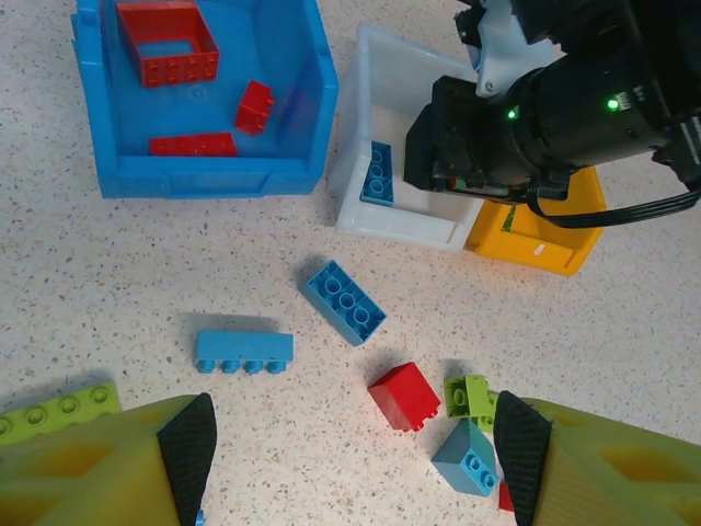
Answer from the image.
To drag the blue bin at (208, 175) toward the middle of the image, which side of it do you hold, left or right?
right
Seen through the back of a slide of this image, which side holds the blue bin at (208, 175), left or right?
right
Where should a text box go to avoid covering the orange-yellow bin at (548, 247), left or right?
left
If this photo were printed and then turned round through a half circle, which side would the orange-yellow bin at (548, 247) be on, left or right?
left
